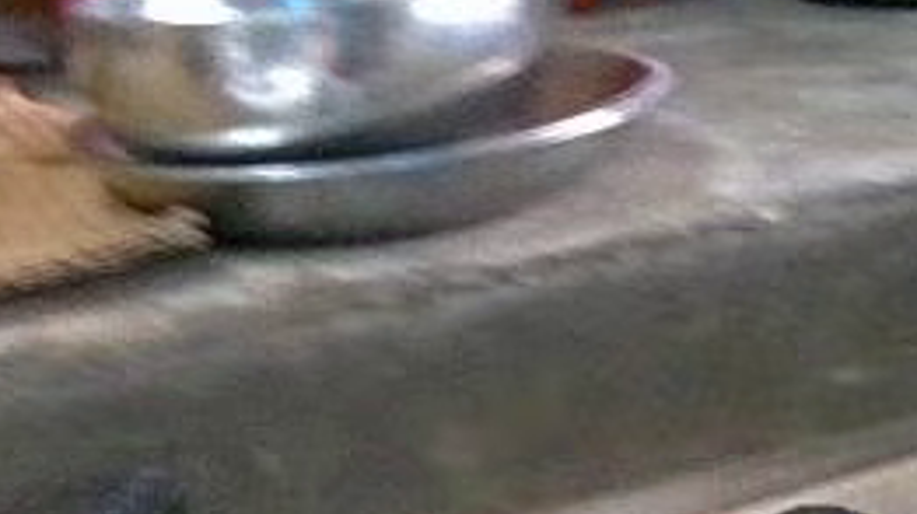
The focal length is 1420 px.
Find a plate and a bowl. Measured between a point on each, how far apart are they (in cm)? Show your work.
Plate: pixel (516, 155), depth ≈ 36.2 cm
Bowl: pixel (299, 50), depth ≈ 35.2 cm
Offset in the image plane ≈ 6.0 cm
Depth offset = 36.2 - 35.2 = 1.0 cm
Distance = sqrt(offset in the image plane^2 + depth offset^2) = sqrt(6.0^2 + 1.0^2) = 6.1 cm
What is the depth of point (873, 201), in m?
0.396
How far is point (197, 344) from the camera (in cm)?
33.8
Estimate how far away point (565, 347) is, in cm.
37.3
